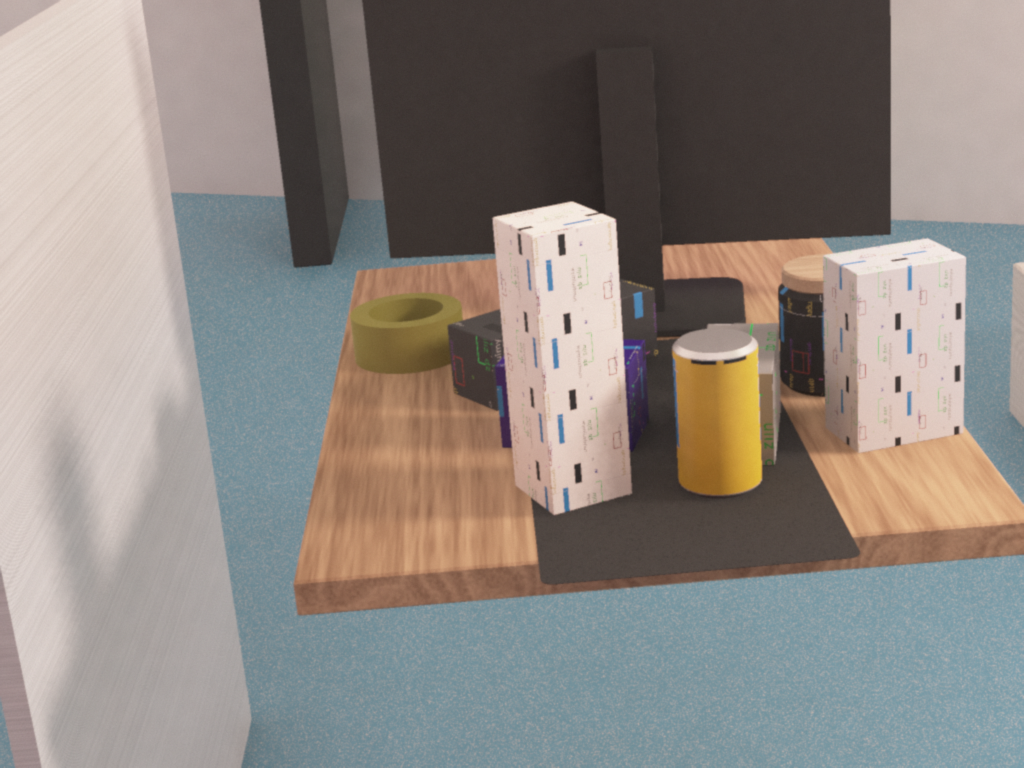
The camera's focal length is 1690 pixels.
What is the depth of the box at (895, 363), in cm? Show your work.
True size ≈ 16.6 cm
Opposite edges: (894, 244), (897, 445)
Apparent size = sqrt((897 - 894)^2 + (445 - 244)^2) = 201 px
Distance = focal length * true size / apparent size = 1690 * 16.6 / 201 = 139.6 cm
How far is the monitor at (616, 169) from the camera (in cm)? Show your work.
True size ≈ 52.0 cm
Opposite edges: (380, 169), (890, 169)
Apparent size = 890 - 380 = 510 px
Distance = focal length * true size / apparent size = 1690 * 52.0 / 510 = 172.3 cm
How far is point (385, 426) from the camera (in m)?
1.53
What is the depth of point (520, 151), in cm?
173.0
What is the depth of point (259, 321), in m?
3.88
